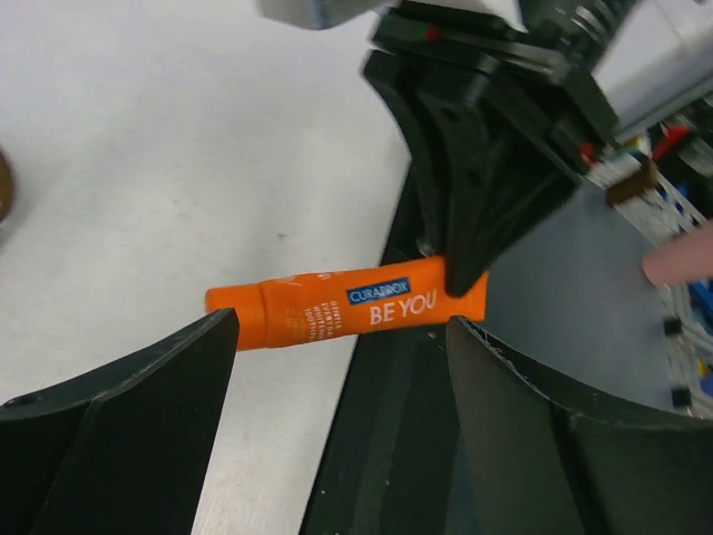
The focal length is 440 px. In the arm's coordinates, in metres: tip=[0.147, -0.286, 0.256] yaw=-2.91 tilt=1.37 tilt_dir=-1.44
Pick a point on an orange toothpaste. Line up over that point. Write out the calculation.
Orange toothpaste: pixel (313, 307)
Where the gripper would land: (208, 415)
Offset right in the image ≈ 0.004 m
Offset up in the image ≈ 0.020 m
Image right, in the arm's axes = (cos(yaw), sin(yaw)) = (cos(-2.91), sin(-2.91)) = (-0.973, -0.230)
Image up, in the arm's axes = (-sin(yaw), cos(yaw)) = (0.230, -0.973)
Move = offset right * image right + offset up * image up = 0.004 * (-0.973, -0.230) + 0.020 * (0.230, -0.973) = (0.001, -0.020) m
New position = tip + move = (0.147, -0.286) + (0.001, -0.020) = (0.148, -0.306) m
Distance to move = sqrt(0.001^2 + (-0.020)^2) = 0.02002 m
Lined up already (within 0.02 m)? 0.02002 >= 0.02, so no
